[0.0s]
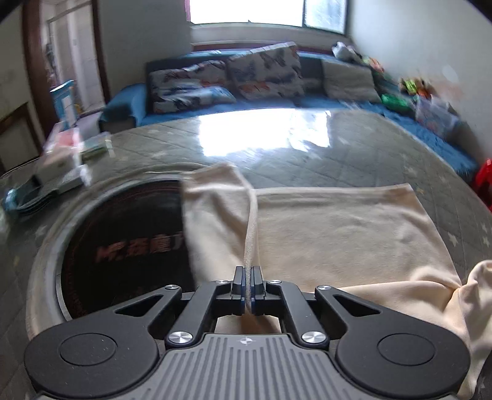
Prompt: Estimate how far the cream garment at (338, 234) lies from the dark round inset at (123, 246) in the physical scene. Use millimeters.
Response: 227 mm.

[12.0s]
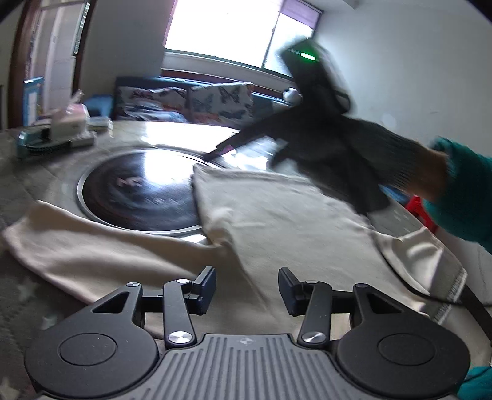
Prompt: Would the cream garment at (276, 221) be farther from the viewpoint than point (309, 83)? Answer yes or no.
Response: Yes.

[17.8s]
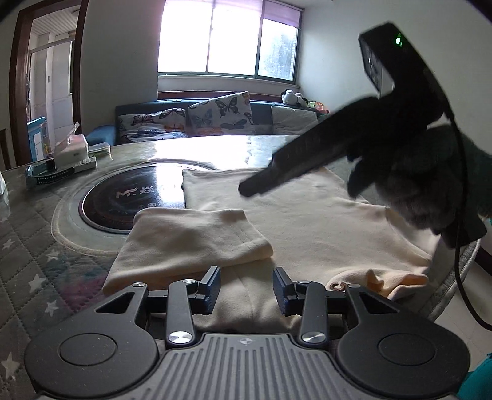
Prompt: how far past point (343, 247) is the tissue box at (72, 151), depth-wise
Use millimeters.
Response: 148 mm.

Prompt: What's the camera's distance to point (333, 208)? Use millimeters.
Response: 320 mm.

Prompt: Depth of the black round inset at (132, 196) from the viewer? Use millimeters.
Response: 325 mm.

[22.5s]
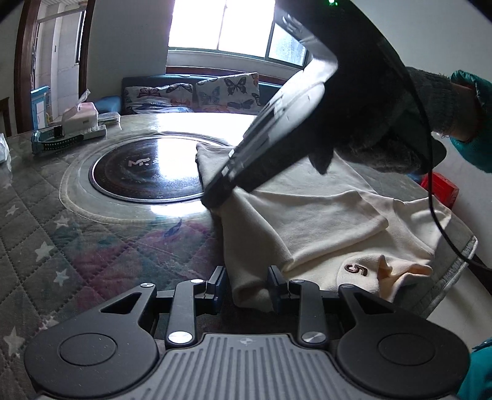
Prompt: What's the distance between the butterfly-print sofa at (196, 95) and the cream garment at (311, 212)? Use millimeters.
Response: 1966 mm.

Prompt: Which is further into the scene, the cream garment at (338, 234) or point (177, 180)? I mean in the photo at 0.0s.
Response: Point (177, 180).

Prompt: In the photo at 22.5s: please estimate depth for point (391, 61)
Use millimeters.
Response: 82 mm.

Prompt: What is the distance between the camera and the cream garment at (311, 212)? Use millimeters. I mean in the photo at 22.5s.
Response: 259 mm.

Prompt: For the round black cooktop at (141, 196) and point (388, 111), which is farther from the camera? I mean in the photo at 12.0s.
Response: Point (388, 111).

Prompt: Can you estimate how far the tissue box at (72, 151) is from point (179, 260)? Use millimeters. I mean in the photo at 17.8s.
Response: 439 mm.

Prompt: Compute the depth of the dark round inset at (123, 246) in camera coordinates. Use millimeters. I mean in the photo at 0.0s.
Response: 221 mm.

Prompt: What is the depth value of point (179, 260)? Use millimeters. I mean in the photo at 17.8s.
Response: 185 mm.

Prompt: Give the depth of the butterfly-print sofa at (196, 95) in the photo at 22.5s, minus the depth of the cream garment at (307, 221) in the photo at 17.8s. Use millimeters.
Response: 1533 mm.

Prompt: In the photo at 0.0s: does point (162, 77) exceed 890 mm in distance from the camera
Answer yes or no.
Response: Yes.

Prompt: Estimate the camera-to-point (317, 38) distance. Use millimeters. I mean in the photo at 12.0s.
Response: 2531 mm.

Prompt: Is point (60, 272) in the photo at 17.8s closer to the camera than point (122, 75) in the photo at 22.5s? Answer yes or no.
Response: Yes.

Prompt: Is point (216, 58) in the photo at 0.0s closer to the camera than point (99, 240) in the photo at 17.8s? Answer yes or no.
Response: No.

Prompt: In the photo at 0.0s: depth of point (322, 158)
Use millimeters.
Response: 339 mm.

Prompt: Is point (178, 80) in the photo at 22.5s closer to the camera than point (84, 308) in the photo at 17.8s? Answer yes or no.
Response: No.

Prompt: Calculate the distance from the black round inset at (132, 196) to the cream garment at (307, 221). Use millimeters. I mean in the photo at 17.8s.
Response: 260 mm.

